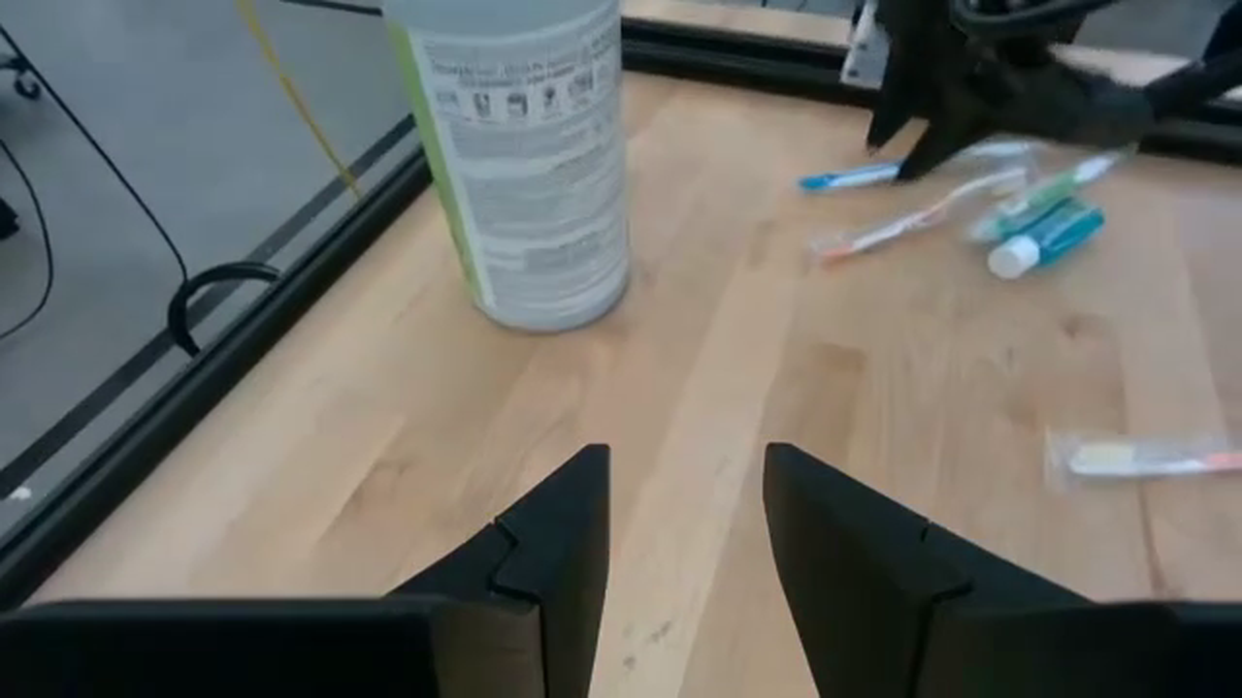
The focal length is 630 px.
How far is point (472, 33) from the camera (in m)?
0.253
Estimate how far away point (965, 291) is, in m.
0.405
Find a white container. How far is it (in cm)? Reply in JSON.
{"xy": [511, 64], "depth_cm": 26.2}
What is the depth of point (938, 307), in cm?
39.7
